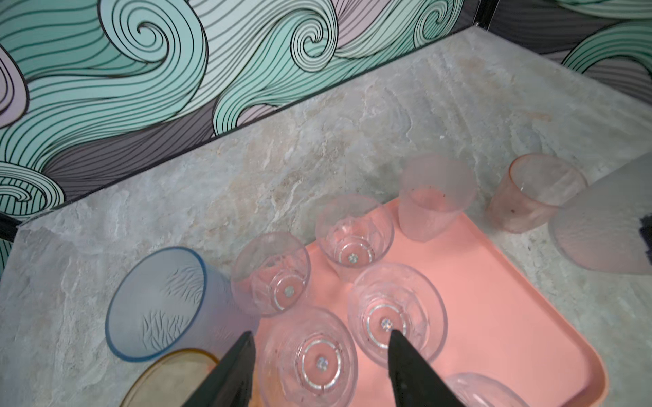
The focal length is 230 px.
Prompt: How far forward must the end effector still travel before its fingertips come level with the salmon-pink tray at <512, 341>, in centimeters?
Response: 9.9

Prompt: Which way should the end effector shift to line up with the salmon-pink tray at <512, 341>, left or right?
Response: right

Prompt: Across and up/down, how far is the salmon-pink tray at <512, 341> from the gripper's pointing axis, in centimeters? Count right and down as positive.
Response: (21.0, 14.9)

